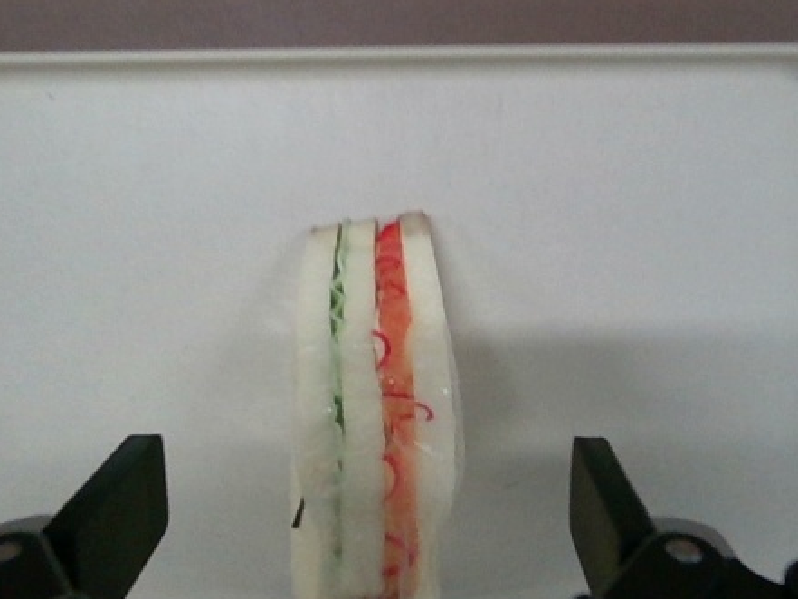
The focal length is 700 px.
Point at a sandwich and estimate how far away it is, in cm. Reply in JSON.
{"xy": [375, 422], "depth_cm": 21.2}
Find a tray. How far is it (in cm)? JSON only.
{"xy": [78, 250], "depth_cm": 26.7}
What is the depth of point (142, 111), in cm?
26.7
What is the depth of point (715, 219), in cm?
27.5
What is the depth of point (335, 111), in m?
0.27
